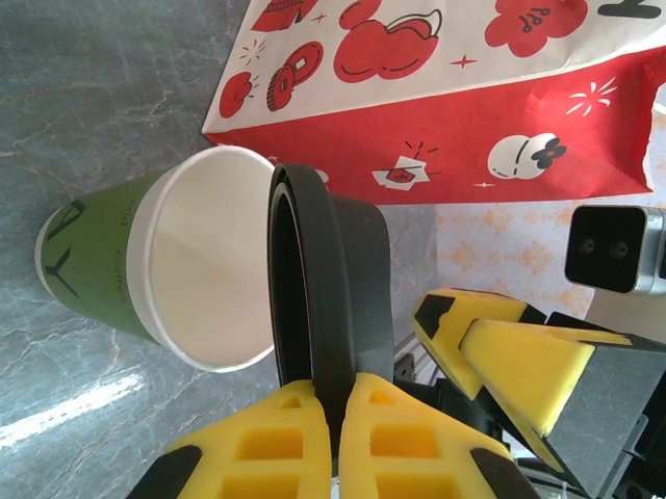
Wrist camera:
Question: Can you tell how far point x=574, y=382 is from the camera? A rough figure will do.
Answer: The camera is separated from point x=574, y=382 by 13 centimetres.

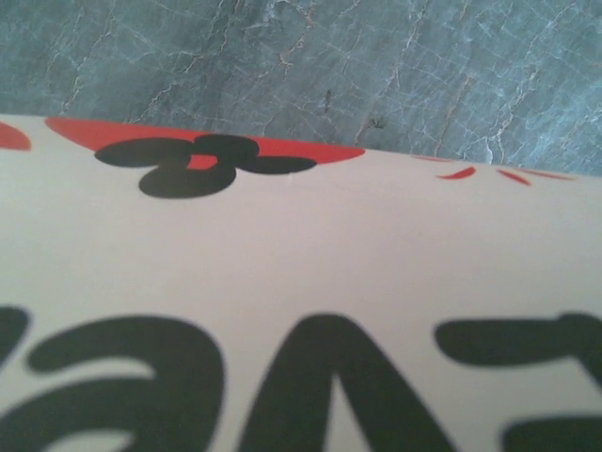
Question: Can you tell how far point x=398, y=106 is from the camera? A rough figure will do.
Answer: The camera is separated from point x=398, y=106 by 25 centimetres.

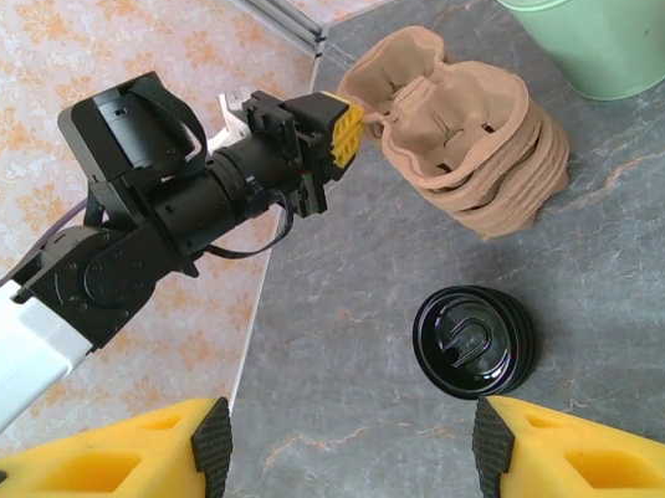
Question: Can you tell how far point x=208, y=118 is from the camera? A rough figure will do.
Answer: The camera is separated from point x=208, y=118 by 72 centimetres.

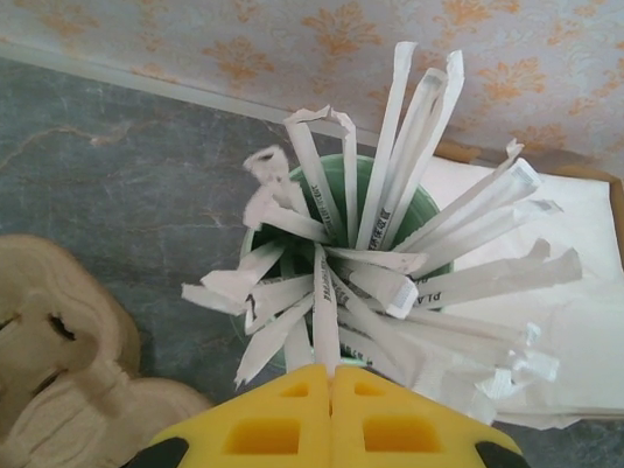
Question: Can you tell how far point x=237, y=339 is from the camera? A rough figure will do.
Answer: The camera is separated from point x=237, y=339 by 35 centimetres.

